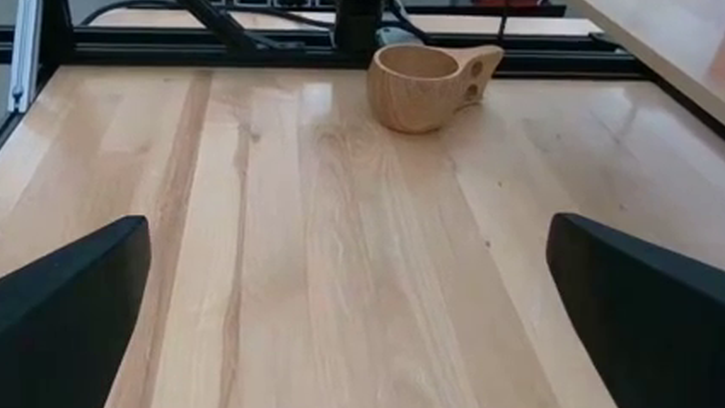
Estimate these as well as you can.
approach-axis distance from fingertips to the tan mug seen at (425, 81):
0.410 meters
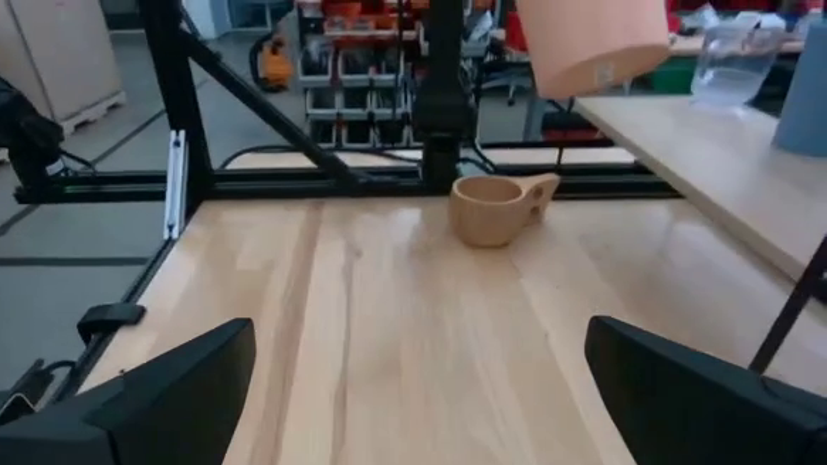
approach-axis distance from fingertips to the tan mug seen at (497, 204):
0.423 meters
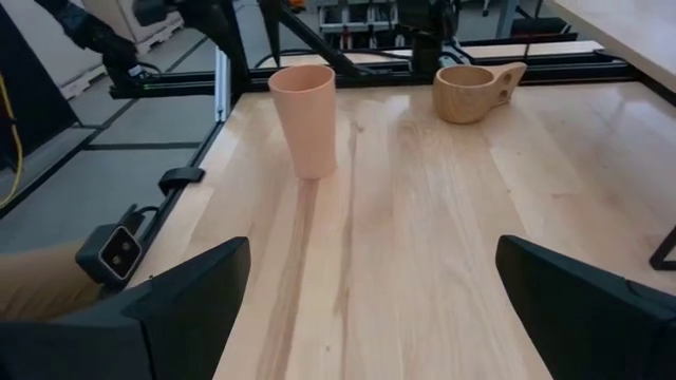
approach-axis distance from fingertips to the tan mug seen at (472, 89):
0.412 meters
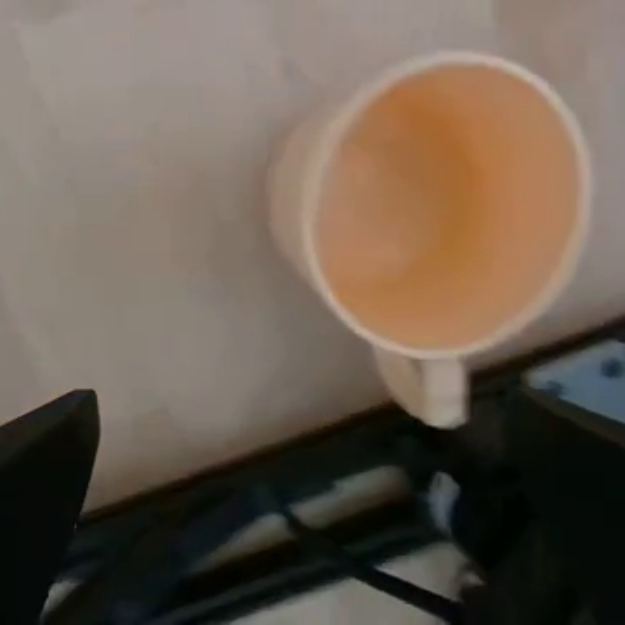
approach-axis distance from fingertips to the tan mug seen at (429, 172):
0.154 meters
